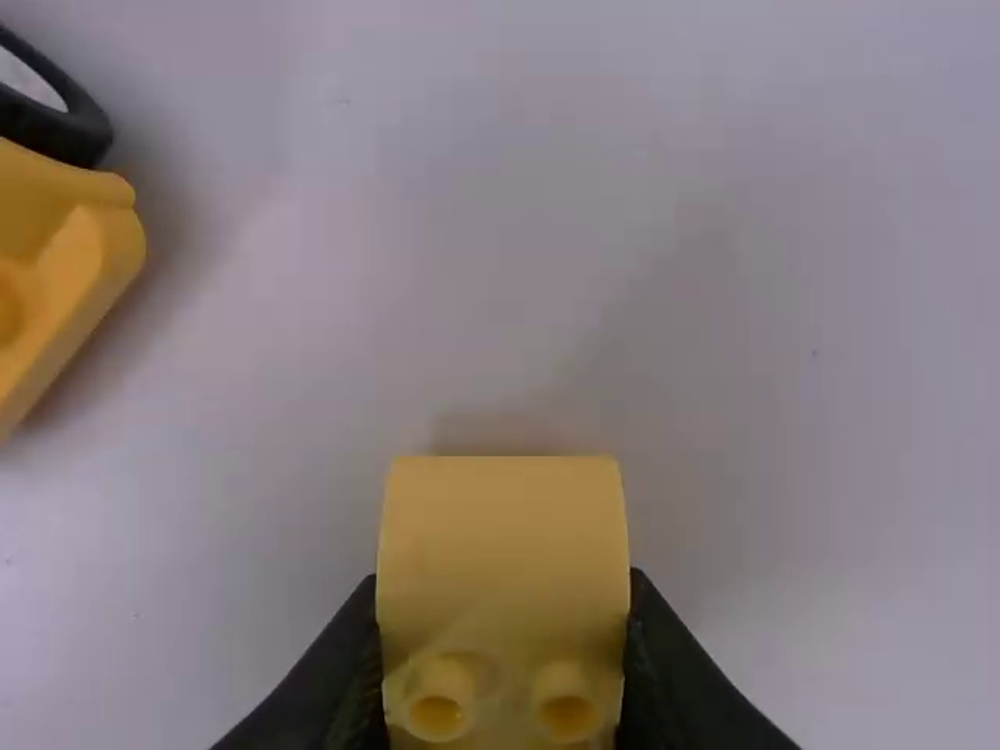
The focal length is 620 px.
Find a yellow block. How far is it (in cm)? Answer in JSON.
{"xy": [505, 550], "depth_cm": 7.6}
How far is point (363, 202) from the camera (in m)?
0.083
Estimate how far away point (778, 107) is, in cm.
8.3
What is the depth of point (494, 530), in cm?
7.7
